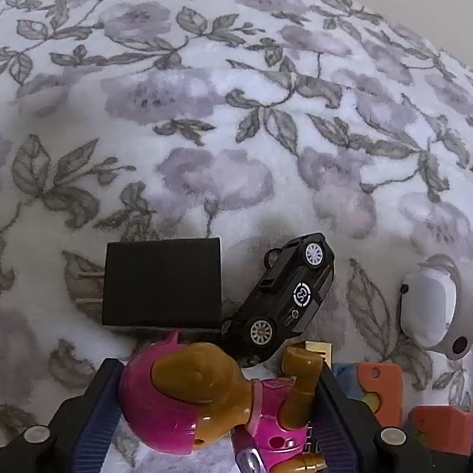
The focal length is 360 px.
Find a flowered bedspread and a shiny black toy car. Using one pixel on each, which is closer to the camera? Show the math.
Flowered bedspread: pixel (39, 106), depth ~ 19.6 cm
Shiny black toy car: pixel (292, 288), depth ~ 14.8 cm
Compare the depths: 14.8 < 19.6
Closer: shiny black toy car
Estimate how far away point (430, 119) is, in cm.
23.7
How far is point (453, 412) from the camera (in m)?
0.128
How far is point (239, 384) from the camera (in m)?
0.100
